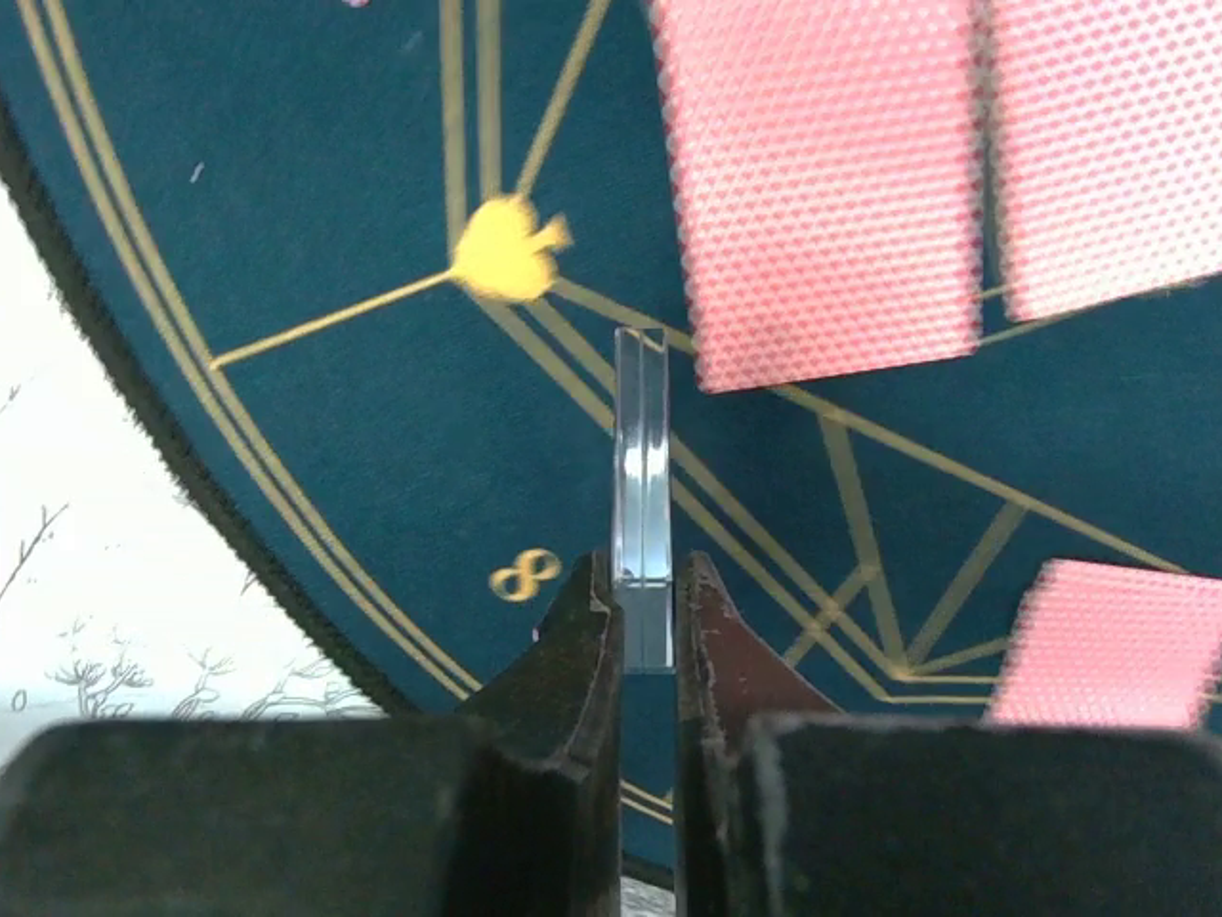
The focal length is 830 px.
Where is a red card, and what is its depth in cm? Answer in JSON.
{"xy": [818, 94], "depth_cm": 17.1}
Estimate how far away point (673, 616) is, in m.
0.115
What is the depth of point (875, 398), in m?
0.199
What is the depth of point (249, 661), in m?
0.217
